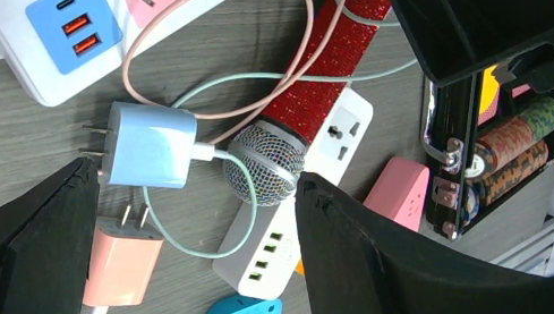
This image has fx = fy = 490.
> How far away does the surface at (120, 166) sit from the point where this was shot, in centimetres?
24.4
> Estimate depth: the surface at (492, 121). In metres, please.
0.517
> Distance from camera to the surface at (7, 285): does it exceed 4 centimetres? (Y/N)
Y
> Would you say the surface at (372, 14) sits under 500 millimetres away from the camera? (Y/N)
Y
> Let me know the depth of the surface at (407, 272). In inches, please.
2.9
